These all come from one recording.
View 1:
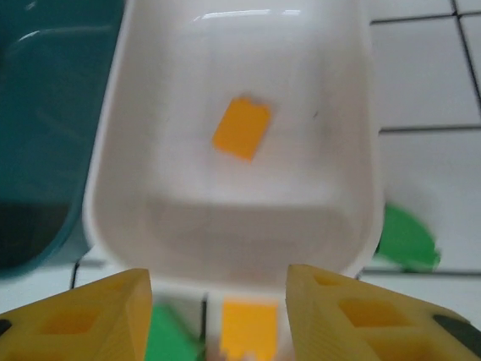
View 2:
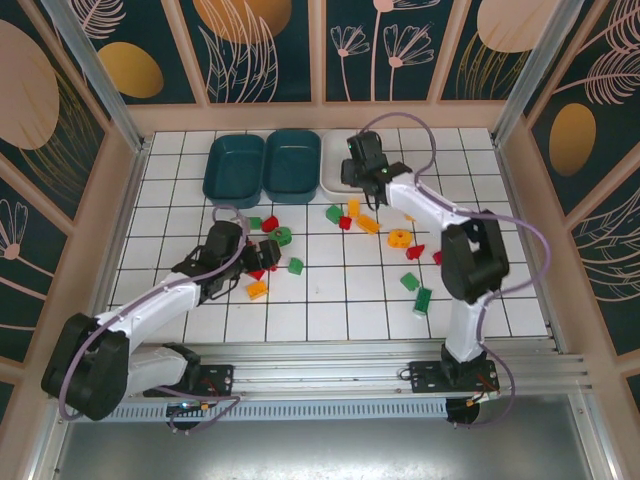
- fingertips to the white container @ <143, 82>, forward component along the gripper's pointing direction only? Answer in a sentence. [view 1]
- The gripper's remaining advance to be level with the white container @ <143, 82> is 18.9 cm.
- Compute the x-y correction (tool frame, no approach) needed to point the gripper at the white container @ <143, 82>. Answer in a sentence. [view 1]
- The lateral and vertical move bringing the gripper in line with the white container @ <143, 82> is 5.4 cm left and 1.2 cm up.
